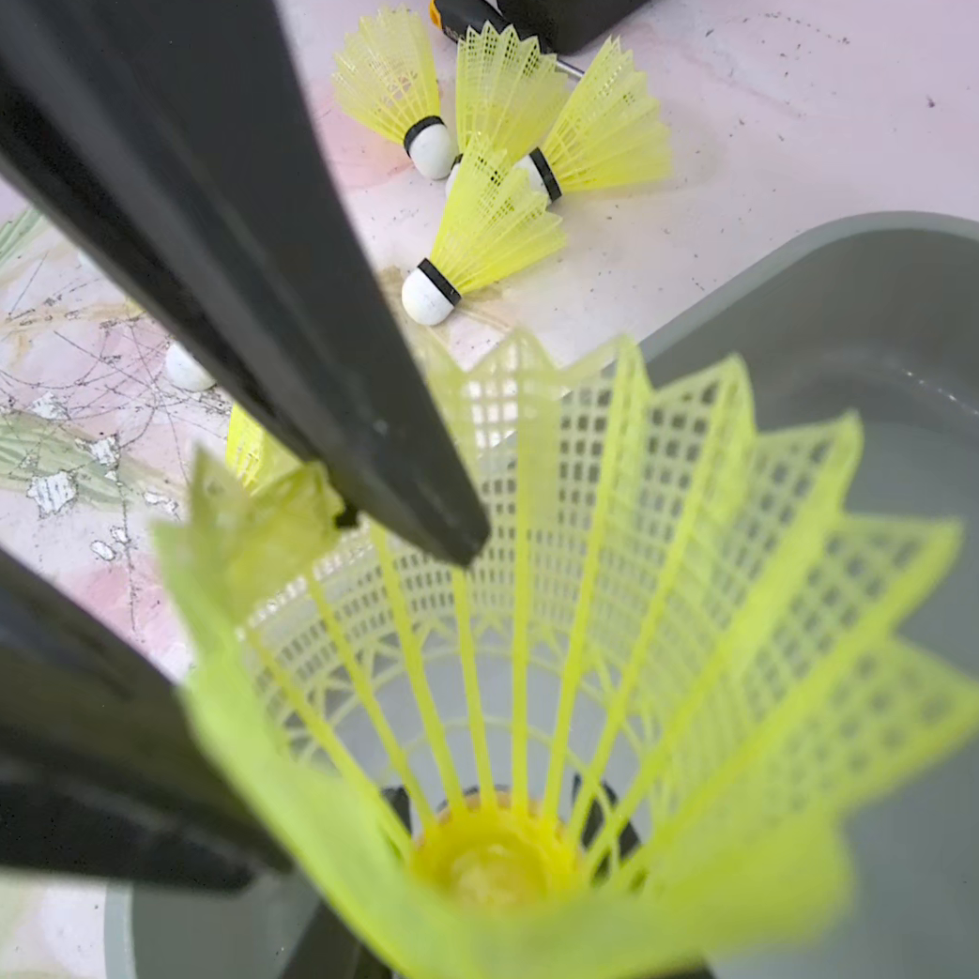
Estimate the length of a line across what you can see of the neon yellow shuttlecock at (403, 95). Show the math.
Real size ~ 5.3 cm
Edges: (346, 110), (438, 87)
Apparent size = sqrt((438 - 346)**2 + (110 - 87)**2) = 95 px
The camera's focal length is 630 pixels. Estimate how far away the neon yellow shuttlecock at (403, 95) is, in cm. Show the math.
Distance from the camera = focal length * real size / apparent size = 630 * 5.3 / 95 = 35.1 cm
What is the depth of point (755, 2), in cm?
38.0
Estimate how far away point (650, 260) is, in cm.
31.1
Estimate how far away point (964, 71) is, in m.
0.330
